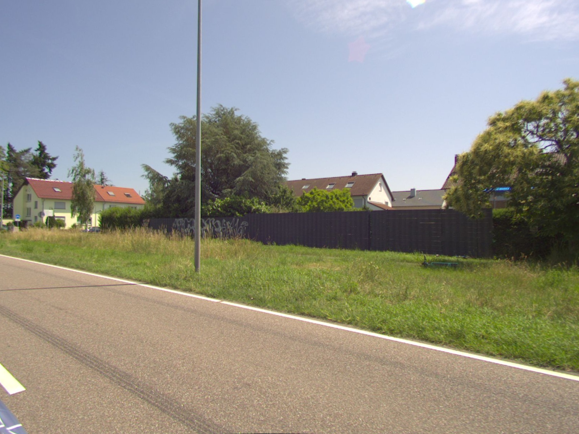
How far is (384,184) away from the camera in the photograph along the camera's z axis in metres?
57.6

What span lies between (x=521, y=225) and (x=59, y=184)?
79017 mm

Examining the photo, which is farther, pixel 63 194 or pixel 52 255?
pixel 63 194

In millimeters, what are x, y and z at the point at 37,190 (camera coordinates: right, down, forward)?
(-46982, -4741, 65047)

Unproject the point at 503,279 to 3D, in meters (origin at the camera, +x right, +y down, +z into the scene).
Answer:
(4.57, 1.31, 7.99)

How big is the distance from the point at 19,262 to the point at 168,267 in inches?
306

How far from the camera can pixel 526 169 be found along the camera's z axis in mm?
13607

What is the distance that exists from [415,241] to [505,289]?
10.0 meters

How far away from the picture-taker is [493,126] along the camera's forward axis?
11.8 m

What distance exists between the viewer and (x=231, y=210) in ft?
85.7

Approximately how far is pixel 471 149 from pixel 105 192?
8105 centimetres

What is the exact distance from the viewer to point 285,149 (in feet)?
109

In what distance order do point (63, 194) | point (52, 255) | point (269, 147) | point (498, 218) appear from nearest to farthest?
point (498, 218), point (52, 255), point (269, 147), point (63, 194)

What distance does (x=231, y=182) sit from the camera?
28332 millimetres

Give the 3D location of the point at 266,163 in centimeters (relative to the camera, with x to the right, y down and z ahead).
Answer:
(-174, -393, 2726)

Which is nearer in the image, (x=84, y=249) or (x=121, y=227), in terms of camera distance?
(x=84, y=249)

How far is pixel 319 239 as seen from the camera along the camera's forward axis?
20.6 meters

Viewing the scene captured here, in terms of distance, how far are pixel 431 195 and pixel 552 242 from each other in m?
67.0

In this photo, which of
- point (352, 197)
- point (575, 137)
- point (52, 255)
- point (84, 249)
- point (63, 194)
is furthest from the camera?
point (63, 194)

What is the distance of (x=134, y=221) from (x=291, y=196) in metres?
15.2

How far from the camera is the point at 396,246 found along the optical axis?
58.1 feet

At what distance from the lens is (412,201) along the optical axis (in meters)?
78.2

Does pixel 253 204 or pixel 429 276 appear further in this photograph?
pixel 253 204
